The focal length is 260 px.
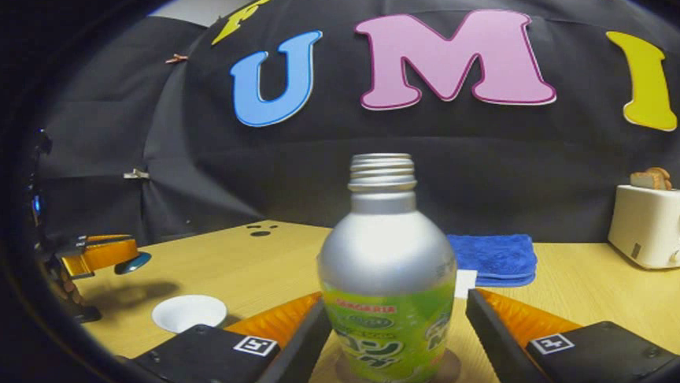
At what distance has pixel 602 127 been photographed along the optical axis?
0.24 metres

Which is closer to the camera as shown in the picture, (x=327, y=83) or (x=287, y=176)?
(x=327, y=83)

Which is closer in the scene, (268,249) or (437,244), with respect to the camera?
(437,244)

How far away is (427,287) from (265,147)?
22.93 inches

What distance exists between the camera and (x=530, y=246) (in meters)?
0.31

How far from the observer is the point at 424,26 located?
369 mm

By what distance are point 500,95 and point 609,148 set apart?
0.24 m

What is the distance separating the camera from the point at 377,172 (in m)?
0.11

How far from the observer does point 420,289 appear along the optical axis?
9.2 centimetres

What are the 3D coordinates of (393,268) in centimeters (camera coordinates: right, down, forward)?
(2.0, 3.5, 9.4)

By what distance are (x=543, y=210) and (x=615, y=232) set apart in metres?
0.17

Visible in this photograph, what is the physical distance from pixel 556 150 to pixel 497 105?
143mm

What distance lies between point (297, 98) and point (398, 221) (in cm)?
51.5

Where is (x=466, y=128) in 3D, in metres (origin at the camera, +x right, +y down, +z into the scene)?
(0.218, -0.131, 0.390)

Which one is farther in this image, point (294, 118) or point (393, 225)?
point (294, 118)

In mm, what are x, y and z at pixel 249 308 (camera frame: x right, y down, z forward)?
(-149, 193, 326)

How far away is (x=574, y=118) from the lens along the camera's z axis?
271 millimetres

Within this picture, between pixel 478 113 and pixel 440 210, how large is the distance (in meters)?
0.23

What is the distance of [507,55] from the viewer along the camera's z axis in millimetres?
306

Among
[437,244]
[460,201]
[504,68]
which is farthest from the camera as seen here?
[460,201]

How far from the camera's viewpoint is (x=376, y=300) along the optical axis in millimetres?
94

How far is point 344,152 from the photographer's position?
52.9 cm

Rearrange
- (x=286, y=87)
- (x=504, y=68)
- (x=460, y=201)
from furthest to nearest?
1. (x=286, y=87)
2. (x=460, y=201)
3. (x=504, y=68)
